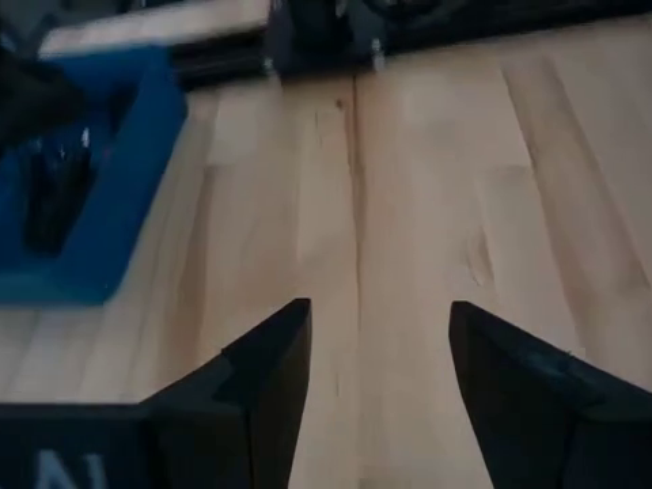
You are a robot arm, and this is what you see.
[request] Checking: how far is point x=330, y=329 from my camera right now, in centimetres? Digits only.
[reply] 30
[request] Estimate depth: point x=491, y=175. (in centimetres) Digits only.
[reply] 34
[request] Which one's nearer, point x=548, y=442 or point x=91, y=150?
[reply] point x=548, y=442
